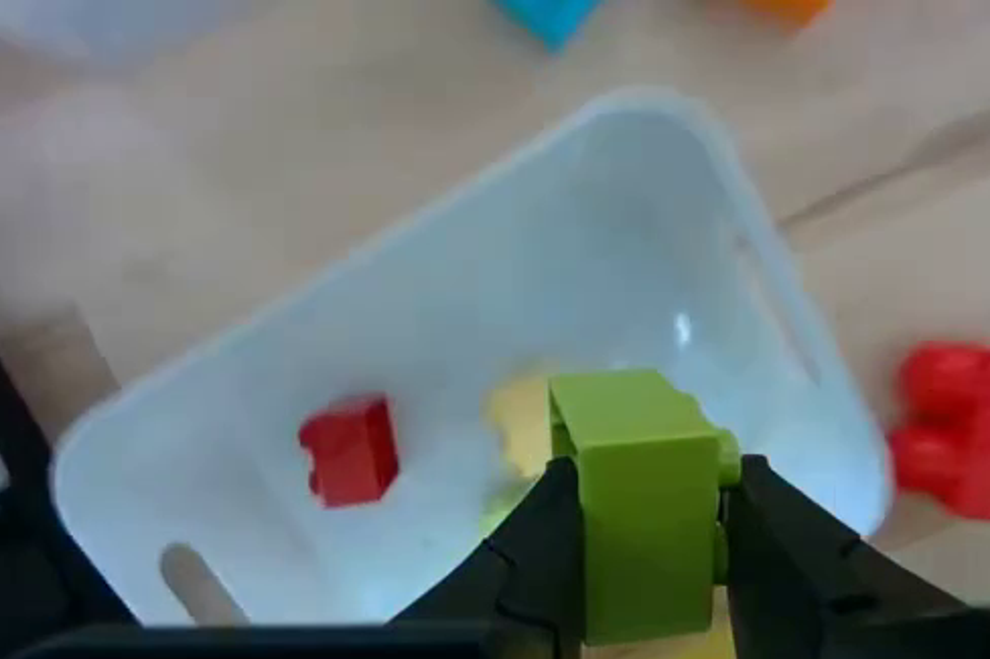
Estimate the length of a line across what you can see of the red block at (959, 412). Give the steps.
Physical size ≈ 5.7 cm
Endpoints: (935, 498), (979, 346)
Apparent size = √((979 − 935)² + (498 − 346)²) = 158 px
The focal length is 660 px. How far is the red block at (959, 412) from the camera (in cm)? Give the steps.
Depth = focal length × physical size / apparent size = 660 × 5.7 / 158 = 23.8 cm
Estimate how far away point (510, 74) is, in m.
0.232
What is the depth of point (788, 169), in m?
0.243
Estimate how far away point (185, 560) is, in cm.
25.4
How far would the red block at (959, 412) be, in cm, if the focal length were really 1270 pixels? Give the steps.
Depth = focal length × physical size / apparent size = 1270 × 5.7 / 158 = 45.8 cm
